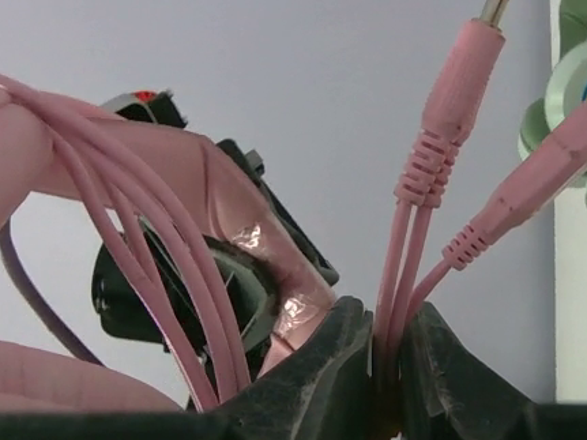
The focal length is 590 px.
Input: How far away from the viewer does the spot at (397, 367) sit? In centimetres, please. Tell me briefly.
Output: Its depth is about 11.9 cm.
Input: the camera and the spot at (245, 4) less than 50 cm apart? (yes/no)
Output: no
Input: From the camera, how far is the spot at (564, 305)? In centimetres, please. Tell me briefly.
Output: It's 71.8 cm away.
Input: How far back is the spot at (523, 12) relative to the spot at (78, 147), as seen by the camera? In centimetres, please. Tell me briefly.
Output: The spot at (523, 12) is 56.4 cm farther back.
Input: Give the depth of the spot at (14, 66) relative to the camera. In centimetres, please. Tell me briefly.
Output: Approximately 92.1 cm.
